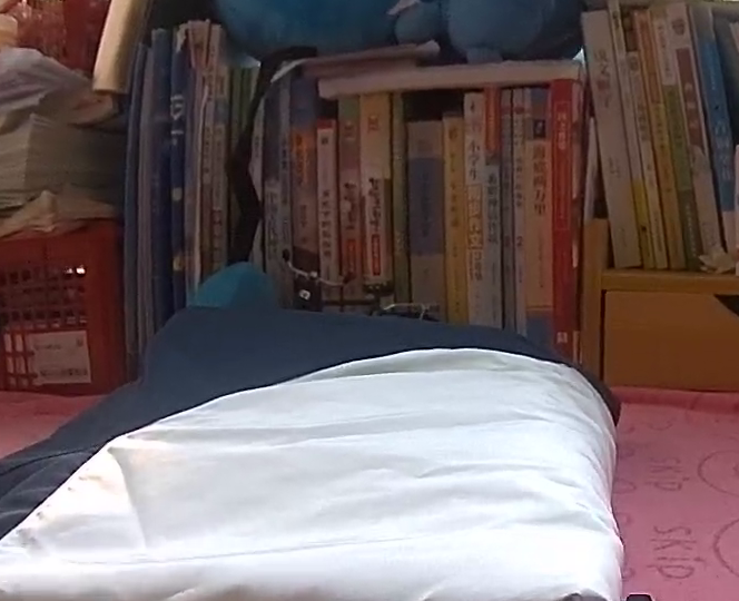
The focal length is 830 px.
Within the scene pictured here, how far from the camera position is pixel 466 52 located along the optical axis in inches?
24.00

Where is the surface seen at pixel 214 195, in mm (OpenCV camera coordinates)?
(-121, -82, 635)

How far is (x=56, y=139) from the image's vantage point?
61.8 cm

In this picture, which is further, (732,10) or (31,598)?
(732,10)

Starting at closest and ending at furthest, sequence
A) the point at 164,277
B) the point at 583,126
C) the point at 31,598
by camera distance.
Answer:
the point at 31,598 < the point at 583,126 < the point at 164,277

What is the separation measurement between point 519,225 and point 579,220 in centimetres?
5.4

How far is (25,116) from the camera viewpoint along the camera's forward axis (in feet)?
2.030

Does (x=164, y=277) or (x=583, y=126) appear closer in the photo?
(x=583, y=126)

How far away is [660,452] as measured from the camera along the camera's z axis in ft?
1.413

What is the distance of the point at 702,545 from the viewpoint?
308mm

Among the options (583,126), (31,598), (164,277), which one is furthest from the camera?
(164,277)

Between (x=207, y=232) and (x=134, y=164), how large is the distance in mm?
83

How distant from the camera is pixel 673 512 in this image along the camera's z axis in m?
0.346

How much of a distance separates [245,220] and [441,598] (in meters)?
0.526

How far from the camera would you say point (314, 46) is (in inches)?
24.86

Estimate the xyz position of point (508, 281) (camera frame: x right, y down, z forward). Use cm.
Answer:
(10.2, -1.5, 61.2)

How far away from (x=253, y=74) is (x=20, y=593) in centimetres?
54.2

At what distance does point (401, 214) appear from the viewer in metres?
0.634

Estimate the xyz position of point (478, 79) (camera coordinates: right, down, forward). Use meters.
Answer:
(0.073, -0.162, 0.595)

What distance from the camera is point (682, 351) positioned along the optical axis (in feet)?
1.756

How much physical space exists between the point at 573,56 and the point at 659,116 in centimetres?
8.2

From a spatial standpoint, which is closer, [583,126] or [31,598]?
[31,598]

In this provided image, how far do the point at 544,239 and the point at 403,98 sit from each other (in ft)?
0.499
